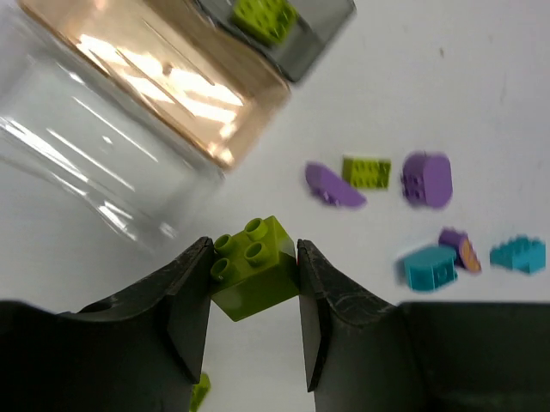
### If a robot cleared objects in order of distance from the camera, farthest first, would the cyan brick near [430, 267] be cleared before the lime brick near [257, 272]?
Yes

### In the OpenGL convention, where the camera looks down the negative z axis, which object has a z value nearer to zero, the cyan brick near [430, 267] or the lime brick near [257, 272]?
The lime brick

### Which way would a fan aimed from the lime brick near [257, 272] at the cyan brick near [430, 267] push the air, right or left as seen by the camera?
Right

### From the camera's view, can you rule out the cyan brick near [430, 267] being to the right of the lime brick near [257, 272]?
No

